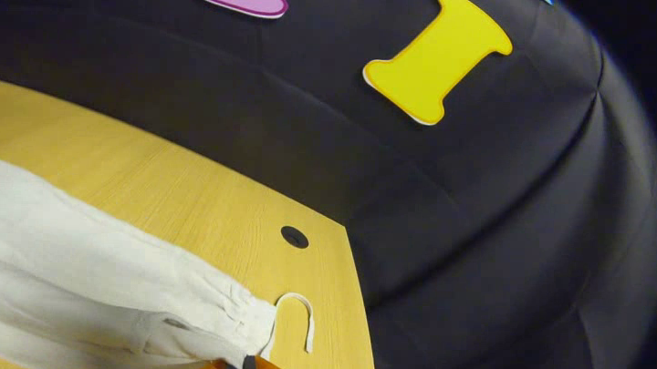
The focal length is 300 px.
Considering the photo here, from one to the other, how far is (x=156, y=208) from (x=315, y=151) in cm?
30.9

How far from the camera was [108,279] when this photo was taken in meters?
0.193

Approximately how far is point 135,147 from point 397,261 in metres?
0.611

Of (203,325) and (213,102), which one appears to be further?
(213,102)

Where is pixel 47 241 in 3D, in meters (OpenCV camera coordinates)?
(-0.258, 0.051, 0.174)

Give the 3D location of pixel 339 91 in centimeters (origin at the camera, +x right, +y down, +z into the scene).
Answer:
(2.9, -17.8, 47.6)

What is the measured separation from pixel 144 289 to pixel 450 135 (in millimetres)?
574

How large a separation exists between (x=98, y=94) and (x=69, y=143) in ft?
0.460

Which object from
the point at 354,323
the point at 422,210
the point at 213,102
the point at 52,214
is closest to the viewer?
the point at 52,214

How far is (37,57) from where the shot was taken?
1.012ft

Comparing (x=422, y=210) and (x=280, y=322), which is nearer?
(x=280, y=322)

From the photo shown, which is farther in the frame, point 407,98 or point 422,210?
point 422,210

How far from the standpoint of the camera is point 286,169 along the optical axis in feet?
1.865

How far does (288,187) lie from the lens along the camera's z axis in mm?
596

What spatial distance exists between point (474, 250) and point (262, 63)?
589 millimetres

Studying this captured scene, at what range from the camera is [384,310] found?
0.633 m

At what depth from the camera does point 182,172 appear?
0.452 m

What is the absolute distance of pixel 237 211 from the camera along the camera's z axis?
17.65 inches

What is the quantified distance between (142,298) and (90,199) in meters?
0.178

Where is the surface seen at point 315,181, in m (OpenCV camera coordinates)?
(-0.026, -0.006, 0.592)

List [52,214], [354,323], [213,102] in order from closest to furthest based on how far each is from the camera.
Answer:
1. [52,214]
2. [354,323]
3. [213,102]

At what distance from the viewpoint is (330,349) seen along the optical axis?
304 millimetres

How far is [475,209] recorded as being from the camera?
0.615m
